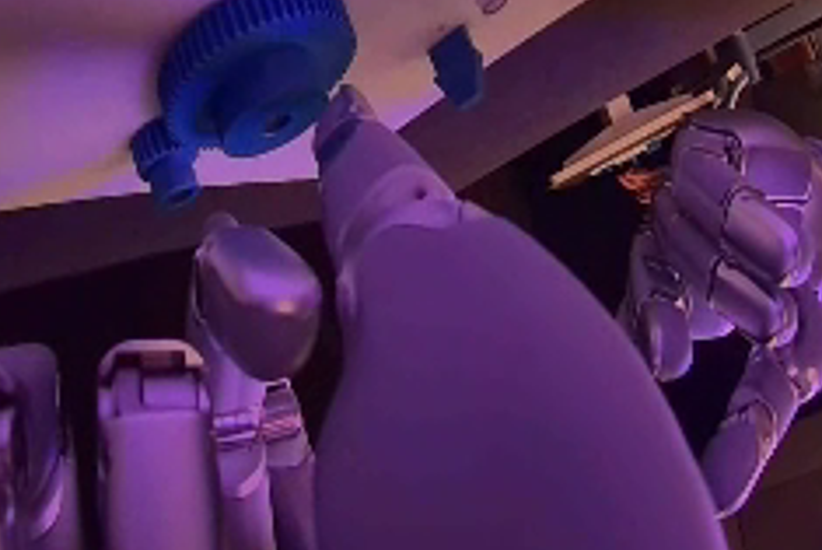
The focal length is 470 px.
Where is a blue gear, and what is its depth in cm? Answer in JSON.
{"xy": [257, 64], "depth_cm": 11.6}
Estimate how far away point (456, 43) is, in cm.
17.7
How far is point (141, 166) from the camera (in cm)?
14.2
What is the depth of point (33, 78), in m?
0.092
